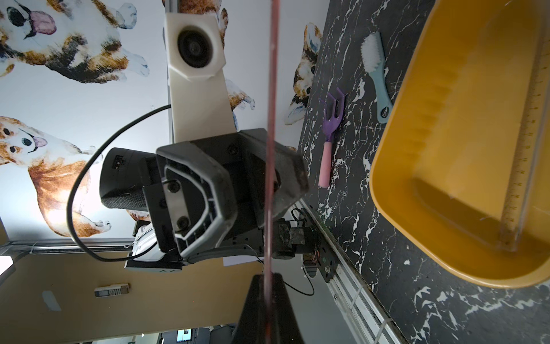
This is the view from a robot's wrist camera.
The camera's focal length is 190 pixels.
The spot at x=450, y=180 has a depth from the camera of 22.5 cm.
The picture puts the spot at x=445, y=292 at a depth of 22.7 cm.
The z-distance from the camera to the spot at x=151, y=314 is 100.6 cm.
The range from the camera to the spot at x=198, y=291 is 100.6 cm.
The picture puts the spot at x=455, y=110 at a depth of 22.6 cm.
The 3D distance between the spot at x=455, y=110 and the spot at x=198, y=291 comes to 116.4 cm.
